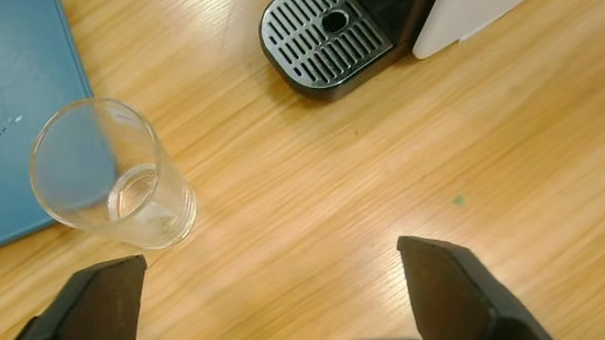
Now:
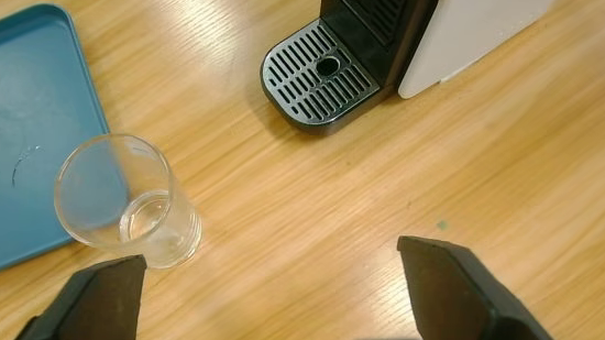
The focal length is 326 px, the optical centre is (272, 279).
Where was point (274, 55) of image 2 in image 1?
[274, 9]
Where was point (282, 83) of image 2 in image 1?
[283, 40]
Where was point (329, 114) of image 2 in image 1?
[336, 77]
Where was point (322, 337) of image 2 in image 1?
[327, 322]
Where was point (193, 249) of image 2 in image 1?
[187, 228]
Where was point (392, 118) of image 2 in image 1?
[405, 81]
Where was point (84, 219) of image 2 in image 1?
[66, 197]
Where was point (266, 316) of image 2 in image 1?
[267, 300]
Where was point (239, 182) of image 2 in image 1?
[237, 154]
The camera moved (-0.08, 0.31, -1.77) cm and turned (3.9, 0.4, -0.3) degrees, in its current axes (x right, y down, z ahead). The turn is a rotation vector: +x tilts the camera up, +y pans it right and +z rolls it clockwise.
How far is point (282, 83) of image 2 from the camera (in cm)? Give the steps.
Match in image 1: (283, 40)
Lens distortion: small
Without the rotation = (283, 40) rotated by (-3.9, -0.4, 0.3) degrees = (281, 73)
Parallax in y = 73 − 83 = -10 px
Pixels from centre = 73 − 279 = -206 px
Depth = (focal length × move down − pixels from centre × move ahead) / parallax = (326 × 0.31 − (-206) × (-1.77)) / (-10) = (101.06 − 364.62) / (-10) = -263.56 / (-10) = 26.4 cm
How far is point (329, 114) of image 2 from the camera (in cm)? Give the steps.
Match in image 1: (336, 77)
Lens distortion: small
Without the rotation = (336, 77) rotated by (-3.9, -0.4, 0.3) degrees = (332, 107)
Parallax in y = 107 − 114 = -7 px, too small to triangulate
Estimated depth ≈ 26.0 cm
